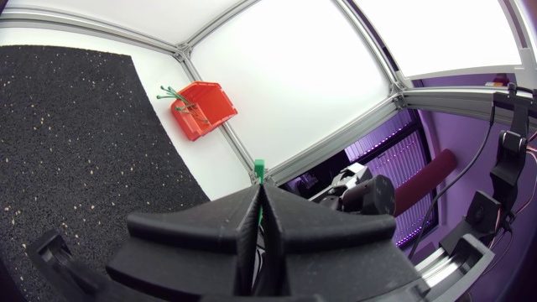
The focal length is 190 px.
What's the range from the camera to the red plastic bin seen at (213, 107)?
71.1 centimetres
